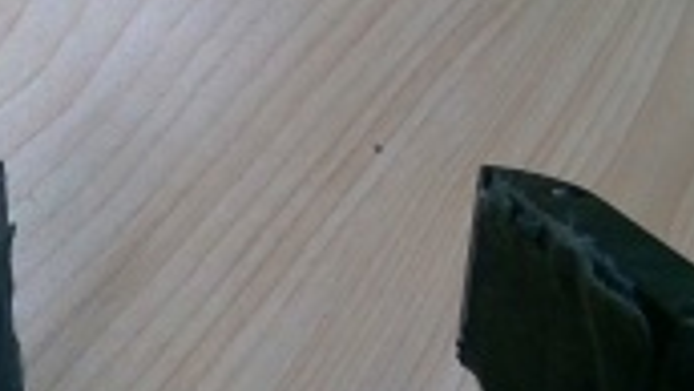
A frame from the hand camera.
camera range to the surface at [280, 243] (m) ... 0.18
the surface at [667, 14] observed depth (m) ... 0.27
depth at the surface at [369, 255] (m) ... 0.19
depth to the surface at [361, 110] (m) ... 0.20
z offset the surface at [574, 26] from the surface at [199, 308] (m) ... 0.08
